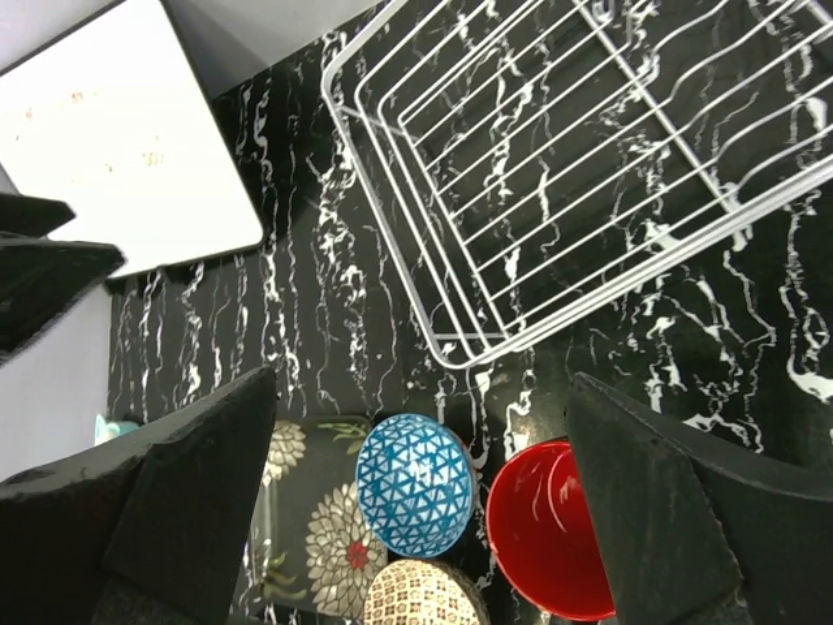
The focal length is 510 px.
Tell me the name of whichever is farther from the gripper's fingertips, the rack at (548, 150) or the blue patterned bowl at (414, 475).
Answer:
The rack
Locate the rack at (548, 150) first; is the beige patterned bowl at (414, 591) on its left or right side in the image?
Answer:
Left
The rack at (548, 150) won't move. To reach it, does the beige patterned bowl at (414, 591) go up or down in the image?
Answer:
Up
